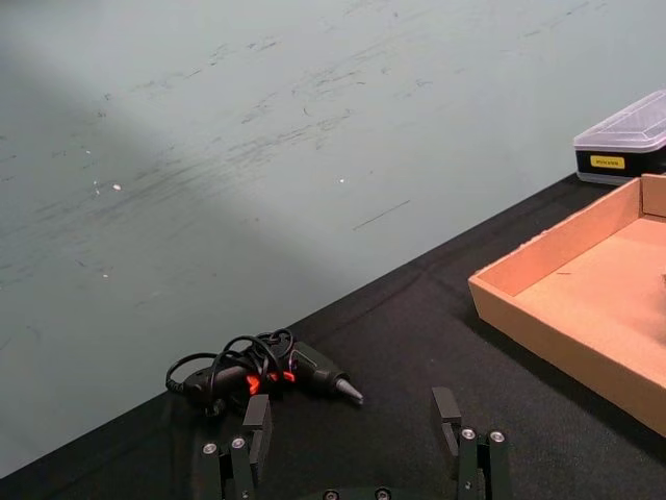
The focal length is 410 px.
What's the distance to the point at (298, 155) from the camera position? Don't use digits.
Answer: sixty-six centimetres
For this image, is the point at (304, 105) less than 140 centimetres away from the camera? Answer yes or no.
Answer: yes
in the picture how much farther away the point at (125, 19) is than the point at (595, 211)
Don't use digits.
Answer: eighteen centimetres
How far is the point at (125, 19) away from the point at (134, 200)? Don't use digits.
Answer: twenty-five centimetres
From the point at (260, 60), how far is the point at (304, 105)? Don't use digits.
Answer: nine centimetres
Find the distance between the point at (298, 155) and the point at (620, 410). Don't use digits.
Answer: fifty-four centimetres
